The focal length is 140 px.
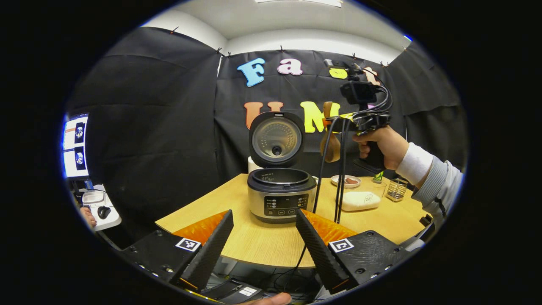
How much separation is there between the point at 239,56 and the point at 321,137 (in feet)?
3.844

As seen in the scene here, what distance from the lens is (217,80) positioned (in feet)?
3.184

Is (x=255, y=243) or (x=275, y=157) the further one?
(x=275, y=157)

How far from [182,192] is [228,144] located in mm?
551

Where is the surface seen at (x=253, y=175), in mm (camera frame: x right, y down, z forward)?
(-51, 76, 416)

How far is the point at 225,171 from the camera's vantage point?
1.059m

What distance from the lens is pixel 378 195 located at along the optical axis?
483 mm

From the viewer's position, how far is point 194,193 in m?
0.851

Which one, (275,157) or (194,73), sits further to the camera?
(194,73)

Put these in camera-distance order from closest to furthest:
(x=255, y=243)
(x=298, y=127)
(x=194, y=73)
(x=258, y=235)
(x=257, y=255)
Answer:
(x=257, y=255)
(x=255, y=243)
(x=258, y=235)
(x=298, y=127)
(x=194, y=73)

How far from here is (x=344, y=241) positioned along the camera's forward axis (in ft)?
0.206

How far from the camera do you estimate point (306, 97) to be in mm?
950

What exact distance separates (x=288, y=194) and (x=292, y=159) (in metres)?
0.229

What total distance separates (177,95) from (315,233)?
1024mm

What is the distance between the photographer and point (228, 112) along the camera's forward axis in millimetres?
1001

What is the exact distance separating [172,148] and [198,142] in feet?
0.701

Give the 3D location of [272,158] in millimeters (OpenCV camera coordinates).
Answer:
(11, 19, 531)

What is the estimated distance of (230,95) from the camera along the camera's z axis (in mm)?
999

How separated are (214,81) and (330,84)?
97.5cm

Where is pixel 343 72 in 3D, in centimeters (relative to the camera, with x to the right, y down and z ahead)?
(64.3, -81.5, 84.8)

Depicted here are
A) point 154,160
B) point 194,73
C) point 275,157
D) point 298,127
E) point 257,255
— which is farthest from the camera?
point 194,73

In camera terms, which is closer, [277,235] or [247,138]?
[277,235]

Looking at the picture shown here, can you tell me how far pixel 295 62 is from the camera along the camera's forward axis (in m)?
0.917
